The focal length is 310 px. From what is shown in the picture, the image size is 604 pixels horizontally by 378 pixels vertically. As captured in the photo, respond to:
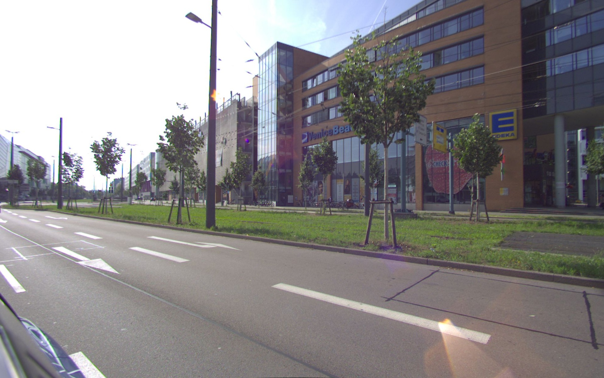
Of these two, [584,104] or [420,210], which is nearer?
[584,104]

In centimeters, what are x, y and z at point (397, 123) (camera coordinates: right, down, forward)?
(259, -162, 809)

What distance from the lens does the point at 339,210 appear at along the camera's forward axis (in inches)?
1570

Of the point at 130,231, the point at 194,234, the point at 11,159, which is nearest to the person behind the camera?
the point at 194,234

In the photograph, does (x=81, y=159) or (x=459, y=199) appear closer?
(x=81, y=159)

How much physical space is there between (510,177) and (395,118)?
30.5m

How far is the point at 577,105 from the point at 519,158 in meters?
6.87

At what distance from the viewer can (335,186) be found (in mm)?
49181

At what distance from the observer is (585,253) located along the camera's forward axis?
8598mm

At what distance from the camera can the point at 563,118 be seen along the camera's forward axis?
1255 inches

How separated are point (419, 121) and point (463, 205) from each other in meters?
31.4

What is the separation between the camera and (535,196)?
115 ft

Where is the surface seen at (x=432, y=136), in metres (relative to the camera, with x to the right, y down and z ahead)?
(10.72, -3.94, 24.92)

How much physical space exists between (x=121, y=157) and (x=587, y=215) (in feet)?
130

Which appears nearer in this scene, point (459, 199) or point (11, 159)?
point (459, 199)

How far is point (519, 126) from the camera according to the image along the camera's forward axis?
31760 mm

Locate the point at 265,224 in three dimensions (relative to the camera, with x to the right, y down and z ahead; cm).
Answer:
(-189, 210, 1877)

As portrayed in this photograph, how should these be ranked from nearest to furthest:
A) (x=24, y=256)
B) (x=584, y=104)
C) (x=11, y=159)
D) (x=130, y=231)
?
1. (x=24, y=256)
2. (x=130, y=231)
3. (x=584, y=104)
4. (x=11, y=159)

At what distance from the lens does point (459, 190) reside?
117ft

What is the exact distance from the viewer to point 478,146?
59.1ft

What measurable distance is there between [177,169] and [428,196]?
1242 inches

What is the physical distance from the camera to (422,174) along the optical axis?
38.5 m

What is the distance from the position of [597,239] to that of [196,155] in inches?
689
